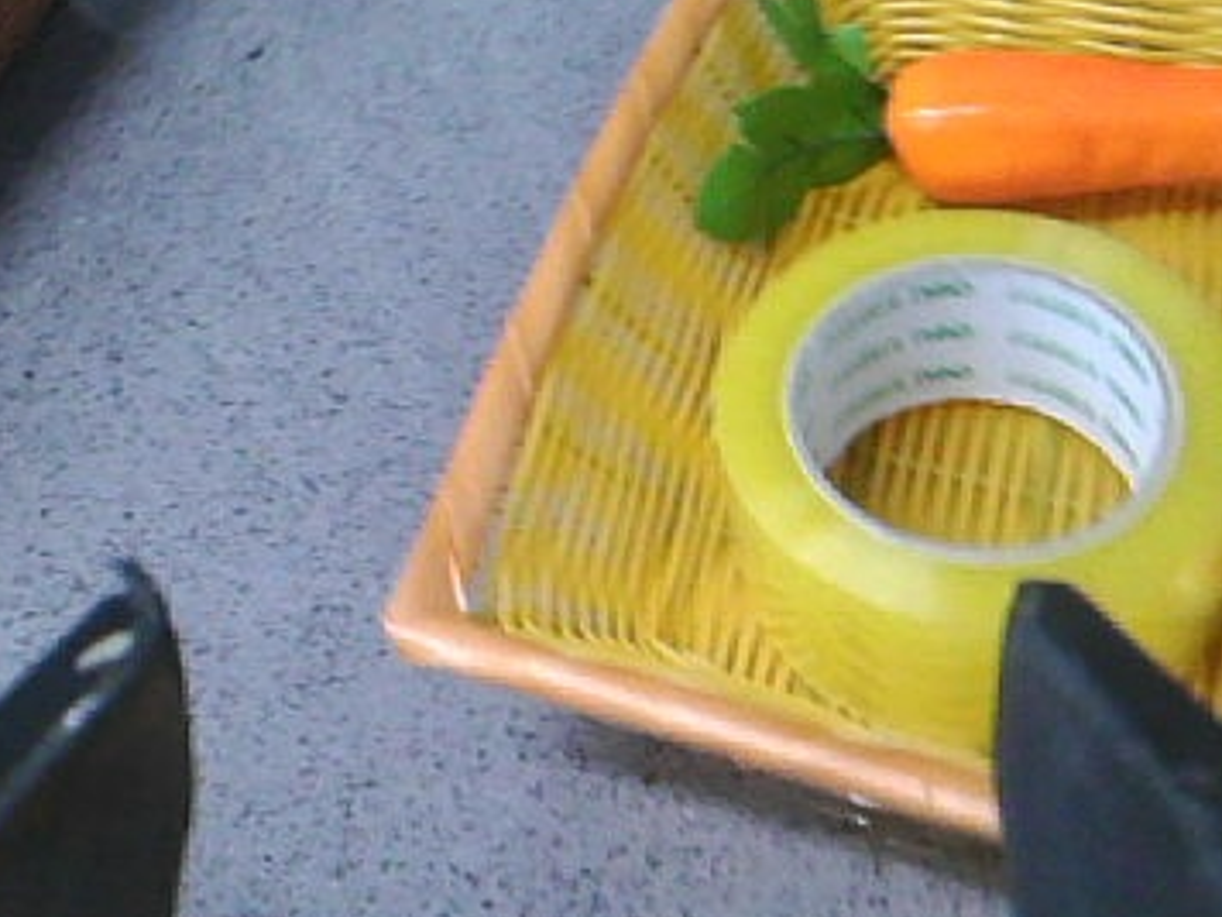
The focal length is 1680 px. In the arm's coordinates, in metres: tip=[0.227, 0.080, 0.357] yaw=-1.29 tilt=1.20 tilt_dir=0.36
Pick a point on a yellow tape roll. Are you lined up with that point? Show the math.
Yellow tape roll: at (931, 307)
Spot straight below the gripper: below the image
Gap right in the image: about 0.049 m
Gap up in the image: about 0.212 m
Image right, in the arm's axes = (cos(yaw), sin(yaw)) = (cos(-1.29), sin(-1.29)) = (0.277, -0.961)
Image up, in the arm's axes = (-sin(yaw), cos(yaw)) = (0.961, 0.277)
Move = gap right * image right + gap up * image up = 0.049 * (0.277, -0.961) + 0.212 * (0.961, 0.277) = (0.217, 0.012) m
Target = tip + move = (0.227, 0.080) + (0.217, 0.012) = (0.444, 0.092) m
Length of the move = sqrt(0.217^2 + 0.012^2) = 0.217 m
Lined up (within 0.02 m)? 0.217 >= 0.02, so no
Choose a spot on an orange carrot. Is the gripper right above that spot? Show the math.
Orange carrot: at (993, 125)
Spot straight below the gripper: below the image
Gap right in the image: about 0.076 m
Gap up in the image: about 0.278 m
Image right, in the arm's axes = (cos(yaw), sin(yaw)) = (cos(-1.29), sin(-1.29)) = (0.277, -0.961)
Image up, in the arm's axes = (-sin(yaw), cos(yaw)) = (0.961, 0.277)
Move = gap right * image right + gap up * image up = 0.076 * (0.277, -0.961) + 0.278 * (0.961, 0.277) = (0.288, 0.004) m
Target = tip + move = (0.227, 0.080) + (0.288, 0.004) = (0.515, 0.084) m
Length of the move = sqrt(0.288^2 + 0.004^2) = 0.288 m
Lined up (within 0.02 m)? 0.288 >= 0.02, so no
